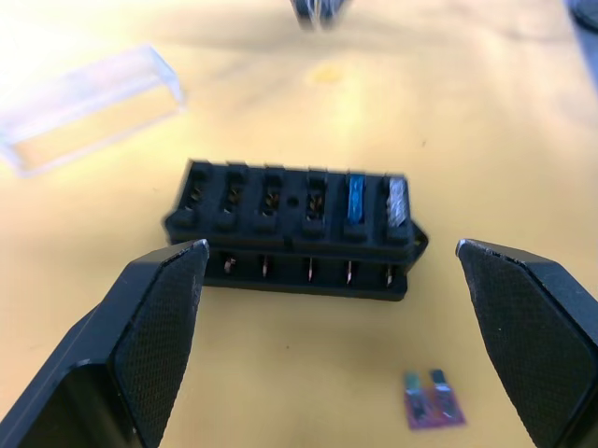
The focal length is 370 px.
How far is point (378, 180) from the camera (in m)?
0.142
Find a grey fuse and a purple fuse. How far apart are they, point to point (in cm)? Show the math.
Grey fuse: at (397, 200), depth ≈ 13.4 cm
Purple fuse: at (427, 402), depth ≈ 12.2 cm
Difference across the image ≈ 6.9 cm
Depth difference = 13.4 − 12.2 = 1.2 cm
Distance = √(difference across the image² + depth difference²) = √(6.9² + 1.2²) = 7.0 cm
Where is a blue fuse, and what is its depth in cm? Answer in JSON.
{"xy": [360, 198], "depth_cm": 13.4}
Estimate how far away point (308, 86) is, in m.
0.221
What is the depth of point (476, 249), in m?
0.091
